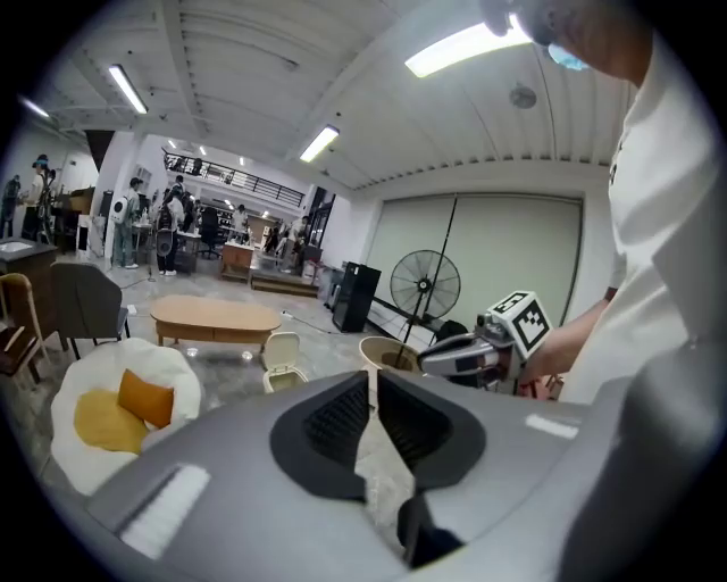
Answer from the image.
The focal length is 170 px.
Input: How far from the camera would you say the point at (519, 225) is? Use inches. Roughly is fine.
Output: 65in.
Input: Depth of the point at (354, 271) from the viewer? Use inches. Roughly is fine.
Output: 98in.
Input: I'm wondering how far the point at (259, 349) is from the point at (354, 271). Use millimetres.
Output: 1598mm.
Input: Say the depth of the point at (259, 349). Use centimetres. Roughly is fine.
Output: 147cm.
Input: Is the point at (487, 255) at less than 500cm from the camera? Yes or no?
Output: Yes.
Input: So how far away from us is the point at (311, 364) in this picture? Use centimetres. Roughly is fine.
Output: 156cm.
